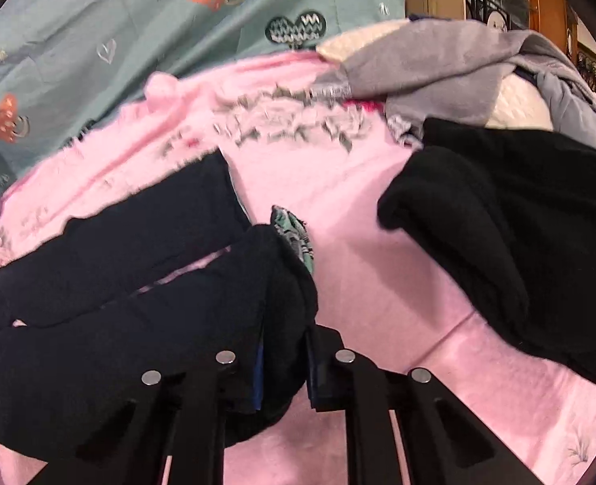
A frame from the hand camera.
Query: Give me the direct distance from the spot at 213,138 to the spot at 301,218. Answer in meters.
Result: 0.177
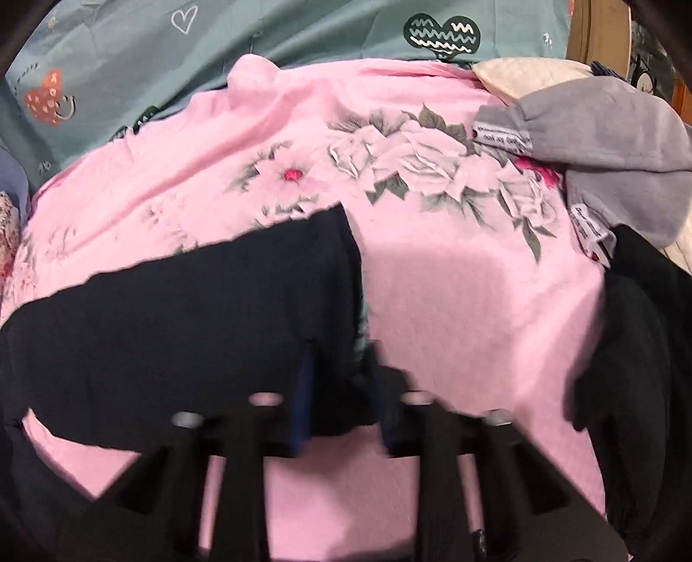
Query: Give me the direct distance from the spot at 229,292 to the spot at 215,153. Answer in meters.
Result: 0.156
